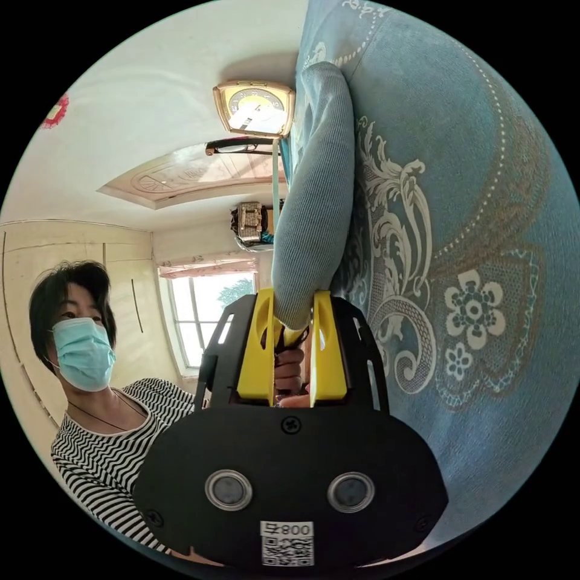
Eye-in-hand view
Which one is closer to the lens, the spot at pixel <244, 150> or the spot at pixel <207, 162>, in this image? spot at pixel <244, 150>
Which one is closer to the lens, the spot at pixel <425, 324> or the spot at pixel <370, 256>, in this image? spot at pixel <425, 324>
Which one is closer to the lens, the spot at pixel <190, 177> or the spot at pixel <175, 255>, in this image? spot at pixel <190, 177>
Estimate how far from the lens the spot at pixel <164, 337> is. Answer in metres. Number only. 3.139
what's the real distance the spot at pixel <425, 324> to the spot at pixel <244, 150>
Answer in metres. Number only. 1.351
